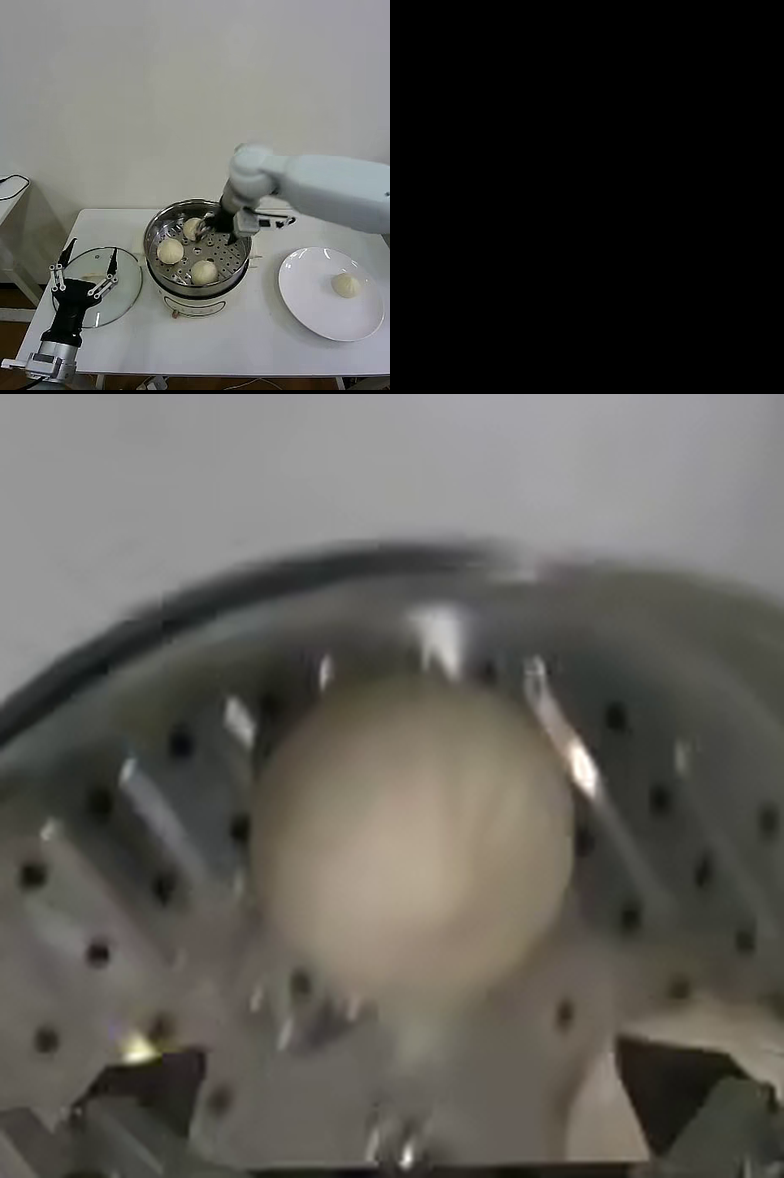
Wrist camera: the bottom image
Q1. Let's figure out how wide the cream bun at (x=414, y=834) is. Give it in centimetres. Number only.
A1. 7.1

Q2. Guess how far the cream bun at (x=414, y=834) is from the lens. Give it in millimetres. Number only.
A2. 227

